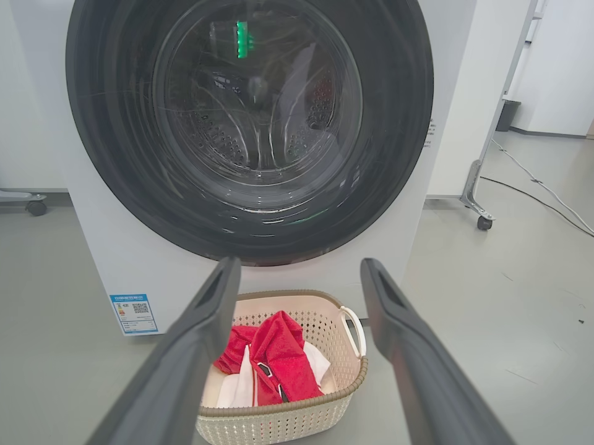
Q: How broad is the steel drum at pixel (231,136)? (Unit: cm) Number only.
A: 28.3
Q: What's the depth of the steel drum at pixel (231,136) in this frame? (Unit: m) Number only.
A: 0.464
